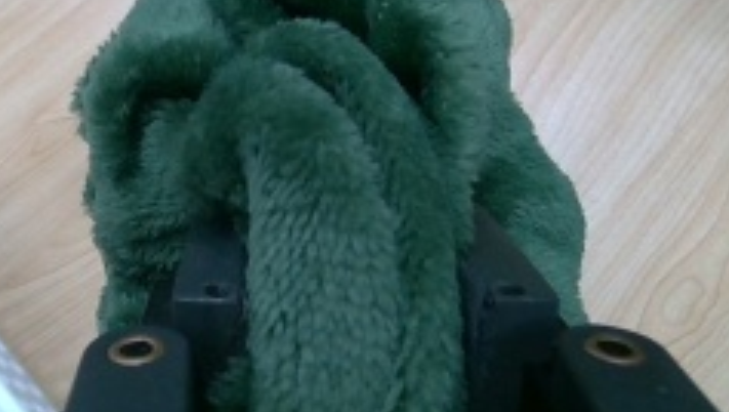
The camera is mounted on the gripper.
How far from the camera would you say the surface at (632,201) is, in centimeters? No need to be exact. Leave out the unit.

33

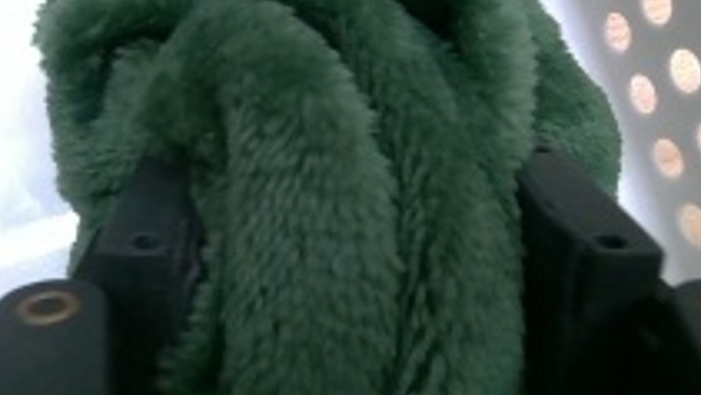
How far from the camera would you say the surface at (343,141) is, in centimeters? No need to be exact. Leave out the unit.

7

